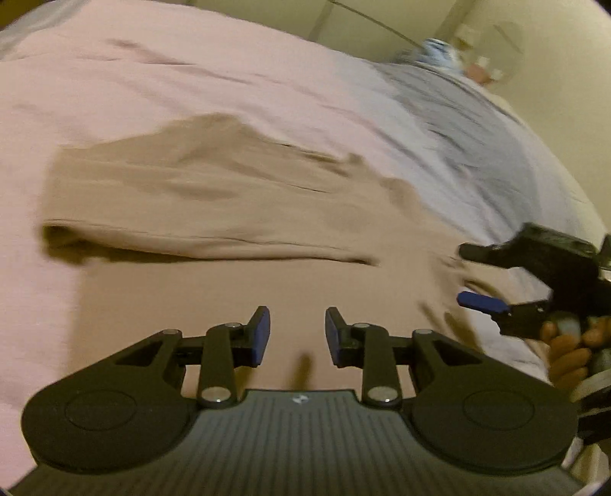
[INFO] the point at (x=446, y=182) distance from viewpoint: 53 centimeters
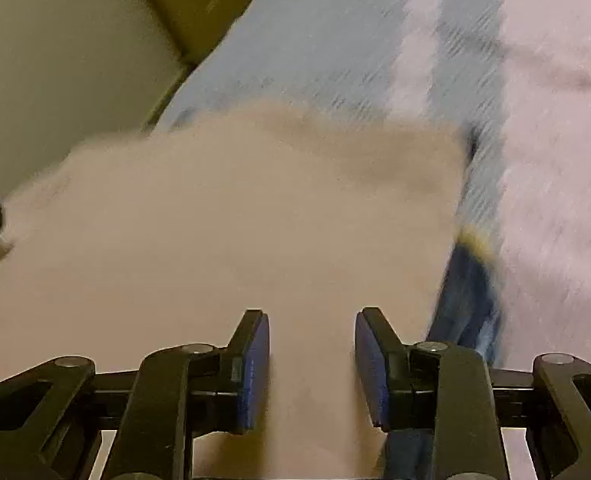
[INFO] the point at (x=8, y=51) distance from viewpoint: 117 centimeters
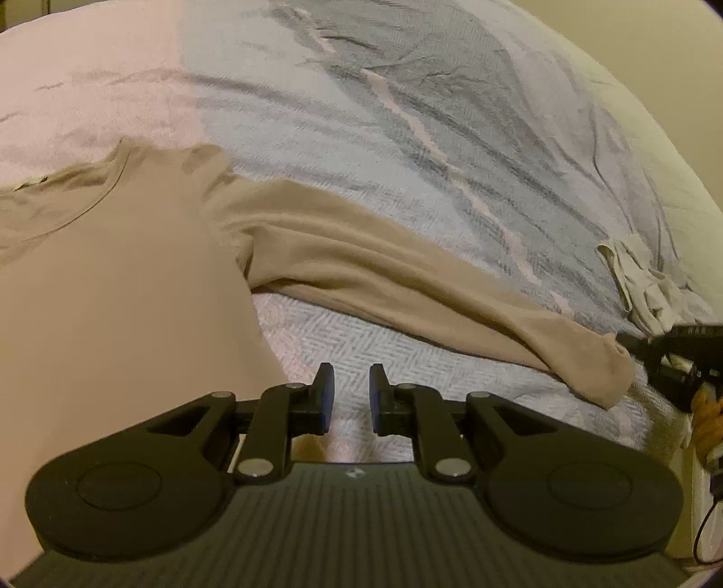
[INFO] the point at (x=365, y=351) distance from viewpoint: 23 centimeters
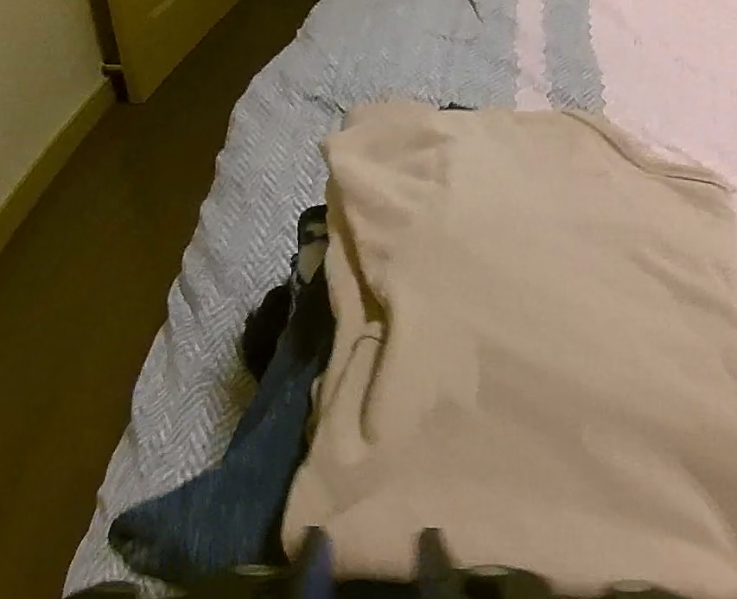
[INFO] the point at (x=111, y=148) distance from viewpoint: 153 centimeters
